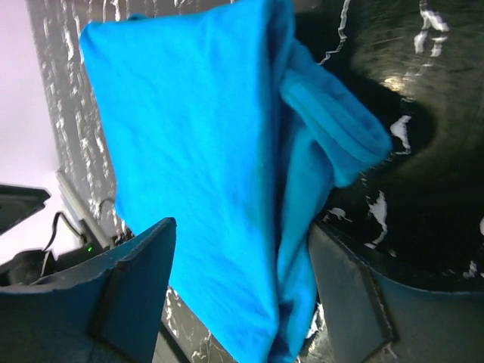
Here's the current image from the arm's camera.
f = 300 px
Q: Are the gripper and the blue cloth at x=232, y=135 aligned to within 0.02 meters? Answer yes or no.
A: no
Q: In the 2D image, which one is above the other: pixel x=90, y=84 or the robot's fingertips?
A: pixel x=90, y=84
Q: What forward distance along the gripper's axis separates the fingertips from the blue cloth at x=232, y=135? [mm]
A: 24 millimeters
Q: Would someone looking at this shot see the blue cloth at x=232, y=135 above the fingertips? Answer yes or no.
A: yes
